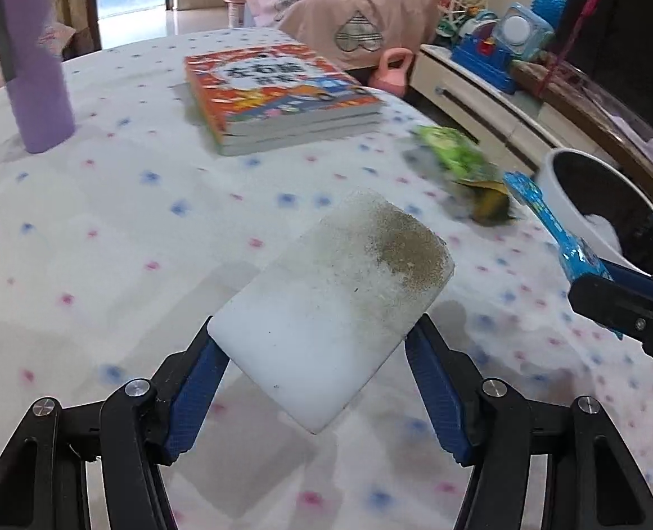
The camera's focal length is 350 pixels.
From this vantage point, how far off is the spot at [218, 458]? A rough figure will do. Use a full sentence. The range from the camera to the spot at [218, 458] is 5 in.
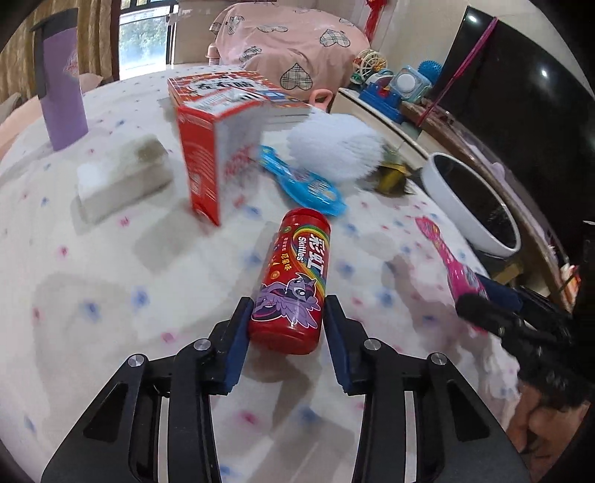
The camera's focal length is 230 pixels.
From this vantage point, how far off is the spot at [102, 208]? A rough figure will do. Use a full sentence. The range from the camera to the spot at [102, 208] is 5 in.
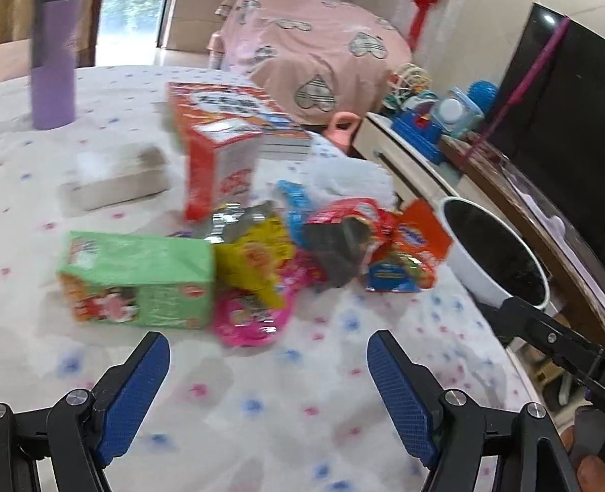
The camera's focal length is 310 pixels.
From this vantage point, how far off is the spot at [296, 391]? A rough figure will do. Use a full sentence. The range from the camera to the spot at [296, 391] is 7 in.
